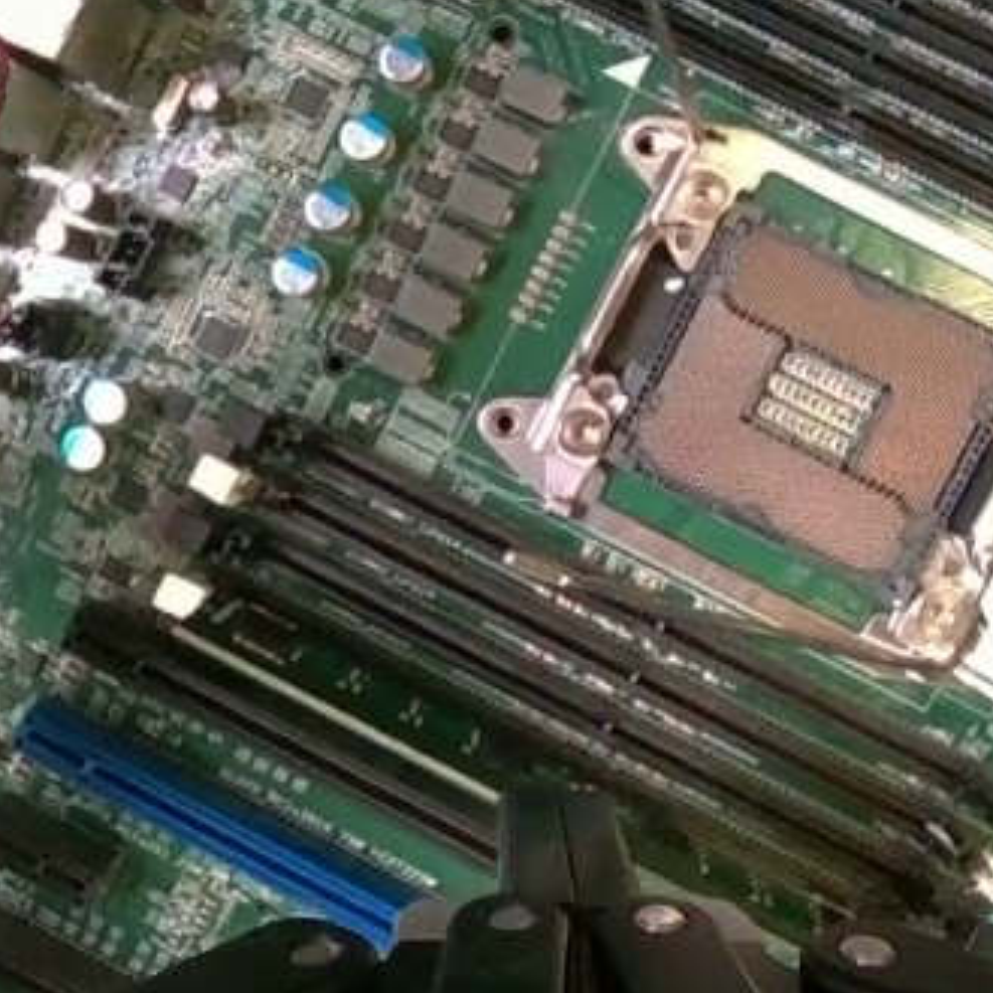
**Quick one: is the socket seen at [810, 381] under 3 cm wide? Return JSON.**
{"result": false}

